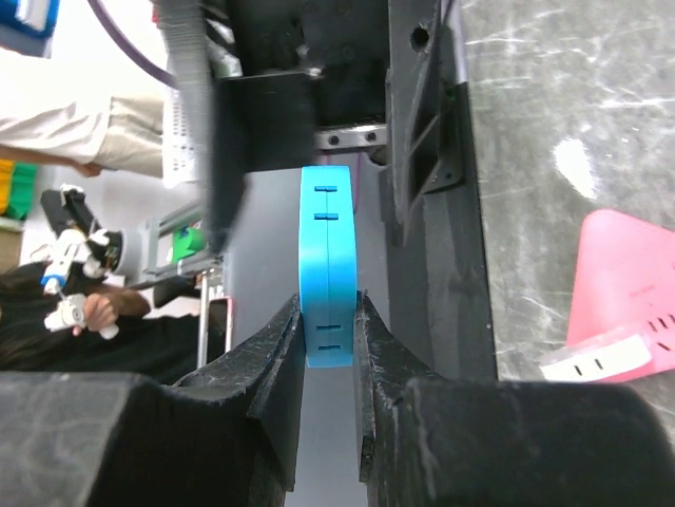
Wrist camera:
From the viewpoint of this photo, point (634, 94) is 34 centimeters away.
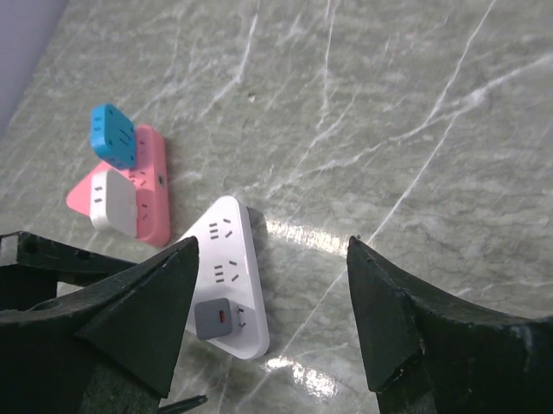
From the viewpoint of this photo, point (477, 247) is 27 centimeters away.
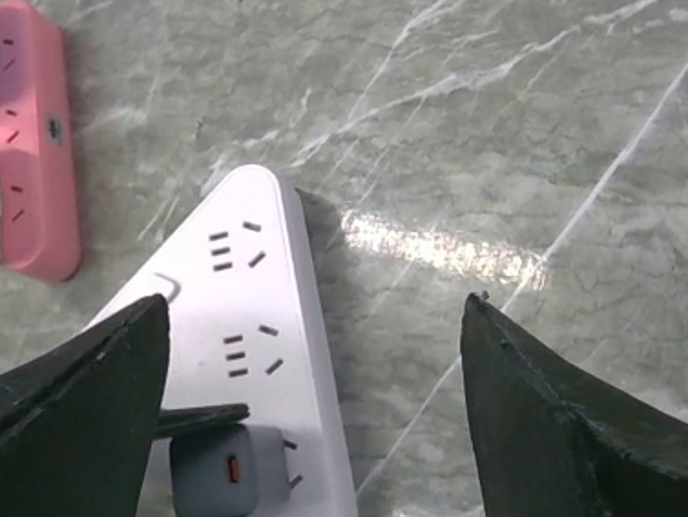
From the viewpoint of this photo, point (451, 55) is 30 centimeters away.
